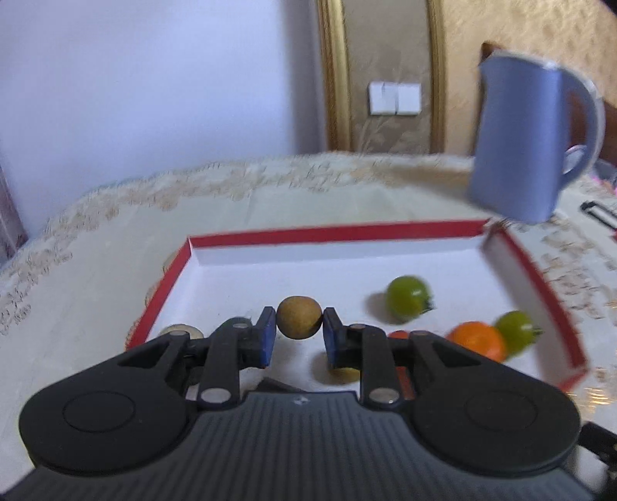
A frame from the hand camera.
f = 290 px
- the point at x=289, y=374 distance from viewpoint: 178 mm.
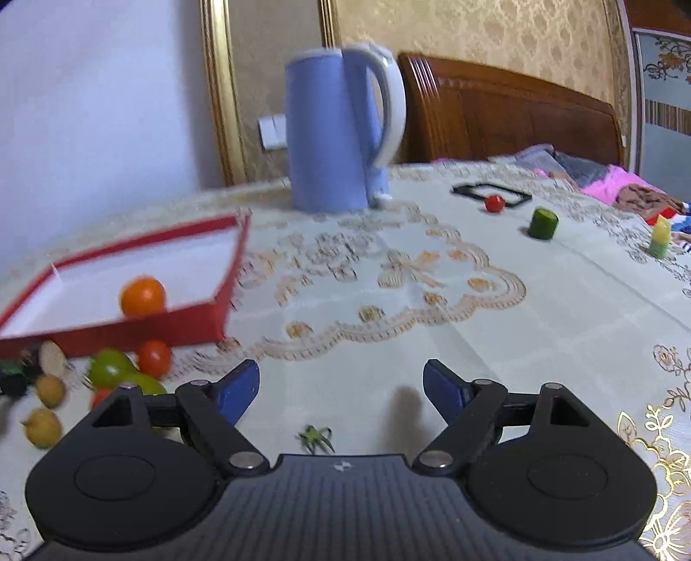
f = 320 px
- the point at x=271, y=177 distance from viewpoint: 921 mm.
